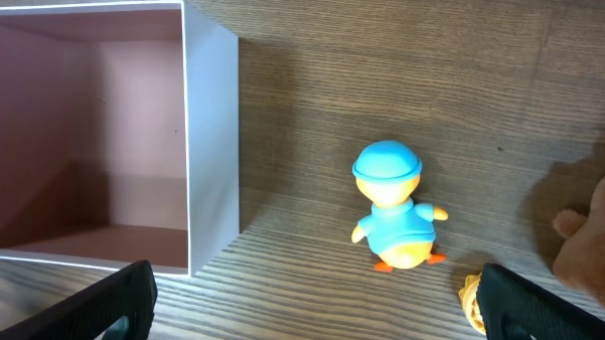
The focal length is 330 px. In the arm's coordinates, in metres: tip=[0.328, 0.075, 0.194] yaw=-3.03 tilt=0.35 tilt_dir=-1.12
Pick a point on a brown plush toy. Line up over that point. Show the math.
Brown plush toy: pixel (598, 268)
Where the gripper would land: (347, 174)
Error right in the picture ≈ 0.176 m
Error up in the picture ≈ -0.052 m
Picture right, in the arm's axes = (cos(yaw), sin(yaw)) = (cos(-3.03), sin(-3.03)) = (-0.994, -0.111)
Picture up, in the arm's axes = (-sin(yaw), cos(yaw)) = (0.111, -0.994)
Move = error right × picture right + error up × picture up = 0.176 × (-0.994, -0.111) + (-0.052) × (0.111, -0.994) = (-0.181, 0.032) m
Target = tip + move = (0.328, 0.075) + (-0.181, 0.032) = (0.147, 0.107) m
Distance to move = √((-0.181)² + 0.032²) = 0.184 m
Lined up before moving (within 0.02 m)? 0.184 ≥ 0.02, so no
